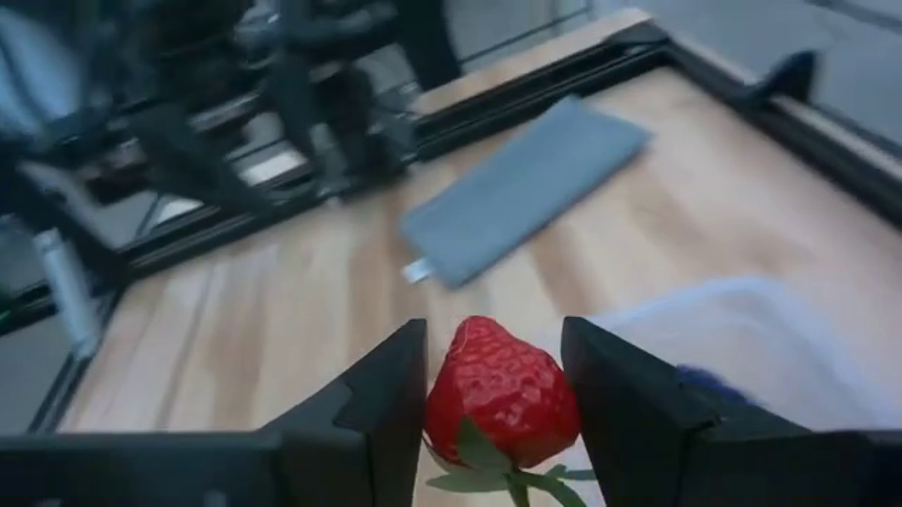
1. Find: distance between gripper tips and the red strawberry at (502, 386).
I'd put it at 2.1 centimeters.
